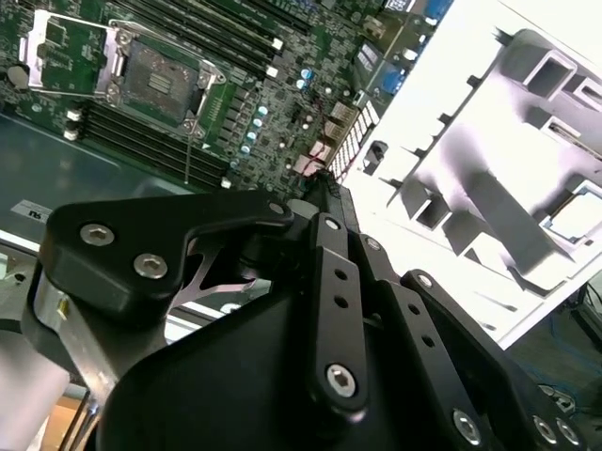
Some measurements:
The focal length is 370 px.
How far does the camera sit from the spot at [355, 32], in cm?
30.2 centimetres
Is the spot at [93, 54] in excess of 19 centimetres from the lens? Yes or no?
yes
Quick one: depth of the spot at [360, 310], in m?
0.087 metres
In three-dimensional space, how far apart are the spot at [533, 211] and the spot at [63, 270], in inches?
17.4 inches
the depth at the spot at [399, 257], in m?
0.444 metres
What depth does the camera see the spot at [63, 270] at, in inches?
2.8 inches
